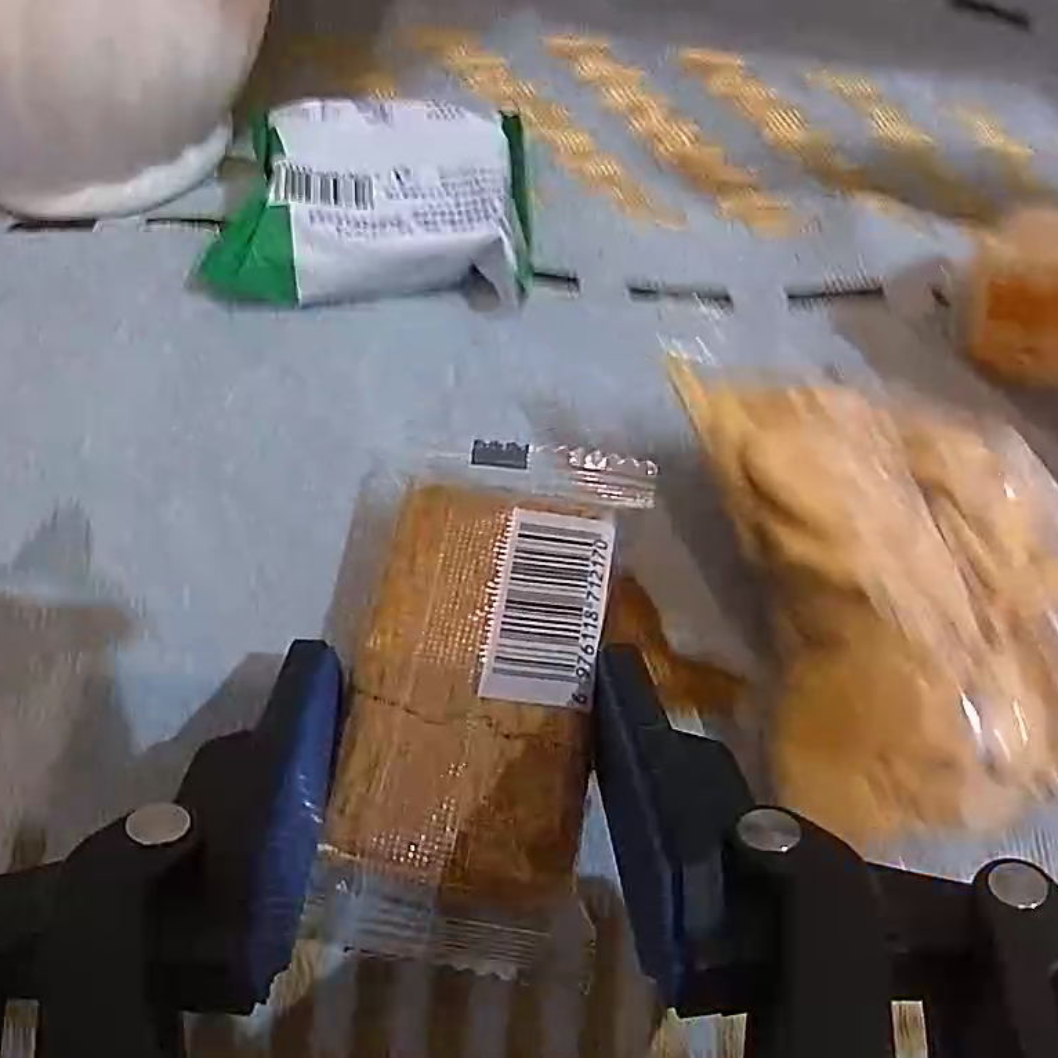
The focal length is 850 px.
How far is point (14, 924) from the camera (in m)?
0.065
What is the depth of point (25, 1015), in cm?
8.7
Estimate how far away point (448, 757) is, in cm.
10.2
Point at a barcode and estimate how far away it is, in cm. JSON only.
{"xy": [549, 612], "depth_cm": 11.2}
